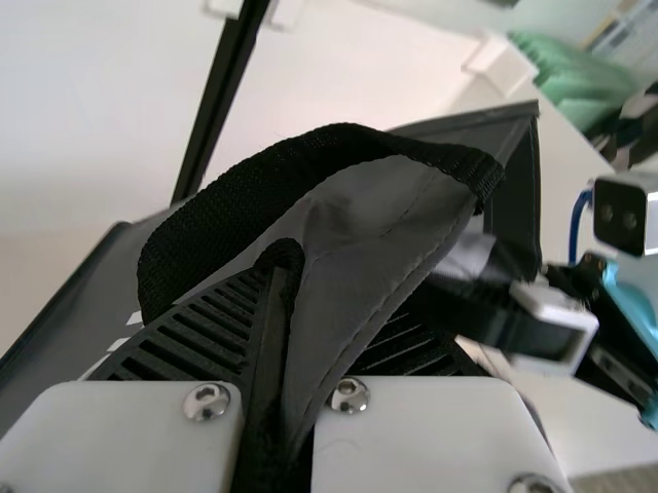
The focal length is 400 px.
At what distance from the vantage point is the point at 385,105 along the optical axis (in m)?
0.694

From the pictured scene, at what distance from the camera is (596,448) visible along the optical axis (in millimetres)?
790

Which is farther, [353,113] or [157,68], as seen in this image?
[353,113]

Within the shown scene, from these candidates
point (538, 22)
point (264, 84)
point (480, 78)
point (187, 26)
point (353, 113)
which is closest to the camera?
point (187, 26)

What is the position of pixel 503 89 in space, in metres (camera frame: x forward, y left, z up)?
(0.802, -0.351, 0.303)

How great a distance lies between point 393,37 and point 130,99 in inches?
13.96

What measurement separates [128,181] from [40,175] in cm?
10.1

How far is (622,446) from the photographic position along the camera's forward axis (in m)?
0.835

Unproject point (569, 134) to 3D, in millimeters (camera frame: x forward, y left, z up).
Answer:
(895, -541, 239)

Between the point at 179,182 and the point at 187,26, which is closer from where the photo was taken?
the point at 187,26

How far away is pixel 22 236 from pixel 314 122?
1.421 feet

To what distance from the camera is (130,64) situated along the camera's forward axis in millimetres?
399

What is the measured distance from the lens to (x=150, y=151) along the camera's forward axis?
1.701ft

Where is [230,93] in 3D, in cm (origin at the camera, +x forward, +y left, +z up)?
(46.4, 11.4, 17.0)

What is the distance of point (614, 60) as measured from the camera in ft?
4.891

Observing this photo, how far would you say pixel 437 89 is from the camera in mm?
741

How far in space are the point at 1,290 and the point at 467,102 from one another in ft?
2.796

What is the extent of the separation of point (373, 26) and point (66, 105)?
0.372 meters

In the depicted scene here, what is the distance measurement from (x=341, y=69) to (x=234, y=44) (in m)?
0.193

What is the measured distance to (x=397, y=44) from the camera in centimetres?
57.1

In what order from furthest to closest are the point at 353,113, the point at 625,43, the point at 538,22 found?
the point at 625,43, the point at 538,22, the point at 353,113

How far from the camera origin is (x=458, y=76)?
751 mm

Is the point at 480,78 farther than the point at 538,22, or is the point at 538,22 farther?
the point at 538,22
